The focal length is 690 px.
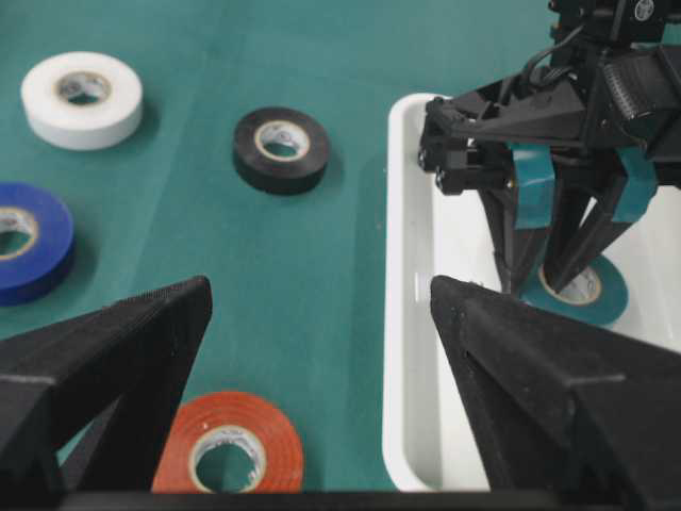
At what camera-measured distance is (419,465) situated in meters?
0.358

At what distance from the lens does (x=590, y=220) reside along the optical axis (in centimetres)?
36.1

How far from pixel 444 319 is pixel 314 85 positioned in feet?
1.332

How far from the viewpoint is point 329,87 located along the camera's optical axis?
0.525 metres

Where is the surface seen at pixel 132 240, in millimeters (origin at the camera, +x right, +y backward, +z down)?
(-122, -411, -14)

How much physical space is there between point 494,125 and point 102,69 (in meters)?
0.279

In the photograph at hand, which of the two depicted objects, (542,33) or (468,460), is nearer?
(468,460)

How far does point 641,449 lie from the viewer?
7.8 cm

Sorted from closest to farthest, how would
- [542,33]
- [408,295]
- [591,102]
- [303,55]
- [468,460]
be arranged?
[591,102] < [468,460] < [408,295] < [303,55] < [542,33]

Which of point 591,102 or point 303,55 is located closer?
point 591,102

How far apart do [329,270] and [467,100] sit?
0.441 feet

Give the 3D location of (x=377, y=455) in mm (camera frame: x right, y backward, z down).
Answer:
(21, -363, 100)

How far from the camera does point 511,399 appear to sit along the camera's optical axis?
0.412 feet

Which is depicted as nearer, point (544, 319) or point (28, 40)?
point (544, 319)

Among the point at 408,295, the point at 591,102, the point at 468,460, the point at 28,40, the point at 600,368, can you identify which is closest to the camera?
the point at 600,368

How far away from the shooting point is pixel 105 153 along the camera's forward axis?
1.460ft

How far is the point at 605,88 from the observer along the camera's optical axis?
0.293m

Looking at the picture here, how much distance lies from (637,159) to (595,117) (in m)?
0.044

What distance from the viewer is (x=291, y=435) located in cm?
34.3

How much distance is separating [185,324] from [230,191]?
1.045 ft

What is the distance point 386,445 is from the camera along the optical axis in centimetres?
32.7

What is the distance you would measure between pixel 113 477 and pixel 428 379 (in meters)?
0.294

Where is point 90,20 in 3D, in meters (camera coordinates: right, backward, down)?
(-0.185, -0.516, -0.183)
